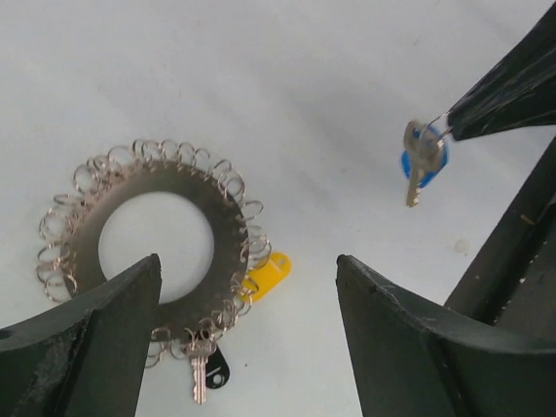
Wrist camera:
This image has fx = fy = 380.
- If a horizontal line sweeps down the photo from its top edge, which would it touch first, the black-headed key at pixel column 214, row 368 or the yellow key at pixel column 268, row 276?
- the yellow key
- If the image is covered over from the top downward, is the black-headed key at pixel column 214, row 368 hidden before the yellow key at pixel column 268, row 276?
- no
